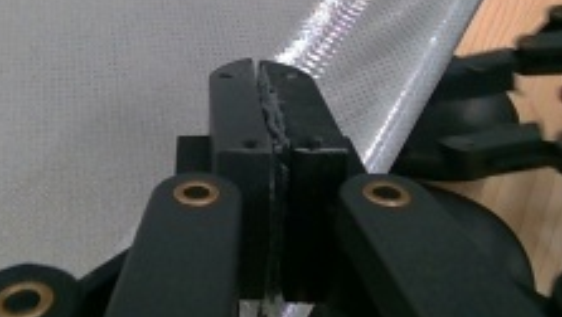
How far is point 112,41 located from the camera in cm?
14.8

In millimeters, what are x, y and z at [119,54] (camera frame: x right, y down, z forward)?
(-45, -29, 148)

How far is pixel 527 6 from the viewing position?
1.461 ft

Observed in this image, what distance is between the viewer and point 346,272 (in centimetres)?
8.2

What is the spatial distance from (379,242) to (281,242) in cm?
2.3

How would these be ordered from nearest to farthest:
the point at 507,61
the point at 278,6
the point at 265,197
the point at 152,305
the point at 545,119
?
the point at 152,305 → the point at 265,197 → the point at 278,6 → the point at 507,61 → the point at 545,119

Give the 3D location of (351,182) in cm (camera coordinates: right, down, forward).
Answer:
(0.9, 0.3, 7.9)

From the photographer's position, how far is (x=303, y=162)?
8.2 centimetres

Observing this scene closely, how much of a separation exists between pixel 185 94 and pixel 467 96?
0.182 m

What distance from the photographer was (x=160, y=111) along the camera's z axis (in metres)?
0.145

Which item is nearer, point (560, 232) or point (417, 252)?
point (417, 252)

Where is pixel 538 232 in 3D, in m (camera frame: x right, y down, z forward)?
(0.154, 0.044, 0.363)

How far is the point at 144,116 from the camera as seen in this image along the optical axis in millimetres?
143

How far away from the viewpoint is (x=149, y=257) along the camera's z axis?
63 millimetres

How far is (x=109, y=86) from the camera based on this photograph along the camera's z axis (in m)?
0.144

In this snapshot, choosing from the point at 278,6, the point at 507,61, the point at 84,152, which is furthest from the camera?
the point at 507,61

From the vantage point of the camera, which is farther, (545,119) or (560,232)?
(545,119)

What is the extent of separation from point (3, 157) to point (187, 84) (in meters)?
0.052

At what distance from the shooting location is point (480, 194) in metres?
0.362

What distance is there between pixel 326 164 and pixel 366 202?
1.1 cm

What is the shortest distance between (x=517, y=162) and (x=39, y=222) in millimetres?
203

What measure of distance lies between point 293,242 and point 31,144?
82mm

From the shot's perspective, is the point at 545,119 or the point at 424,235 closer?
the point at 424,235
